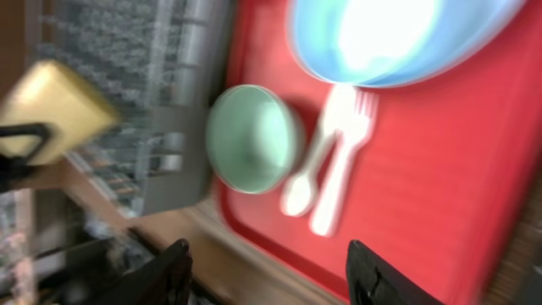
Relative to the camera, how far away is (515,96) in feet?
0.663

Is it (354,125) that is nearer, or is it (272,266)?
(354,125)

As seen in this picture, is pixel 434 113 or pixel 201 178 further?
pixel 201 178

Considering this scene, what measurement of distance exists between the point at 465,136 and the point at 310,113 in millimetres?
144

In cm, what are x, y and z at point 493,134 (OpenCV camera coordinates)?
(17.5, -1.4, 21.1)

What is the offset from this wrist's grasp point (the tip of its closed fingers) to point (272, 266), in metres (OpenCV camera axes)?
(0.005, 0.115, 0.263)

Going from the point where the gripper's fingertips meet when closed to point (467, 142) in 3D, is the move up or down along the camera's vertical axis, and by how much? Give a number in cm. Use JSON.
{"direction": "up", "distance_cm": 4.2}

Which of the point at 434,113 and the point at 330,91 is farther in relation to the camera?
the point at 330,91

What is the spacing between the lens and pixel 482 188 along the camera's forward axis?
0.218 m

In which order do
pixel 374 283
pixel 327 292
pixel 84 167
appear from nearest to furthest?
pixel 374 283
pixel 327 292
pixel 84 167

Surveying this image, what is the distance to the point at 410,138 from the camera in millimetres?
246

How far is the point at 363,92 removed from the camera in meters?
0.263

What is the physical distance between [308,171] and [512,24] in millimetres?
203

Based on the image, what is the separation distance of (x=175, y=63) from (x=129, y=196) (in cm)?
21.6

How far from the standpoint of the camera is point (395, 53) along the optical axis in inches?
9.62

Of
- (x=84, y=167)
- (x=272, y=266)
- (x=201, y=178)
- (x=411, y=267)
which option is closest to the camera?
(x=411, y=267)

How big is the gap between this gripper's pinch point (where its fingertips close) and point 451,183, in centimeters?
20.6

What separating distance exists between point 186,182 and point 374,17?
1.025ft

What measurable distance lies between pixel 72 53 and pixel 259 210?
558mm

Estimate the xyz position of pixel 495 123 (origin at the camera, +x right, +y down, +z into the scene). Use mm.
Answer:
(175, -22, 210)

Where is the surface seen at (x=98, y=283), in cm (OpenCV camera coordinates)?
(-25.7, 19.9, 41.2)

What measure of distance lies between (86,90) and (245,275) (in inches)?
11.98

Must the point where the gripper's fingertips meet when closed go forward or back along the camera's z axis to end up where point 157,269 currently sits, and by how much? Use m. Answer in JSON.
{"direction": "back", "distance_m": 0.025}

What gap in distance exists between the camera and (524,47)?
0.197 meters

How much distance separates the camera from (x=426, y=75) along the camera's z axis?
0.709ft

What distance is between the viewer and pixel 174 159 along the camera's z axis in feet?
1.213

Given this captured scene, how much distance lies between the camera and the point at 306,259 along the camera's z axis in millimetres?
323
